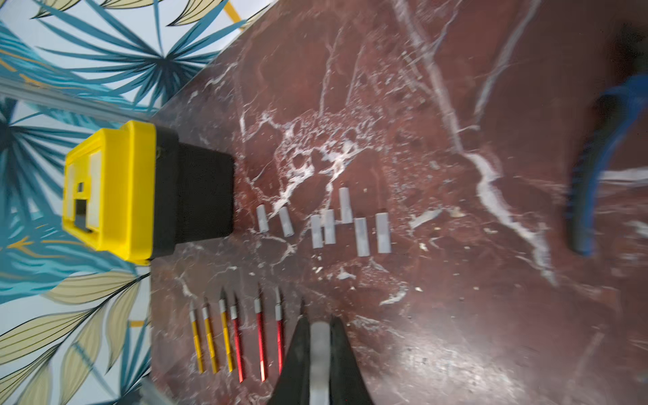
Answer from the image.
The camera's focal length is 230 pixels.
distance from pixel x=559, y=123 to pixel x=476, y=268?
(a) 4.8 inches (b) 3.2 inches
(a) 4.8 inches
I need the actual distance from pixel x=344, y=355 to the grey cap at x=320, y=354, not the on-screen one.
0.5 inches
i need the depth for the grey cap at x=320, y=354
(a) 1.1 inches (b) 1.6 inches (c) 2.3 inches (d) 3.2 inches
(d) 3.2 inches
Pixel x=398, y=287 vs pixel x=559, y=123: is the first one farther from the camera?
(a) Yes (b) No
(a) Yes
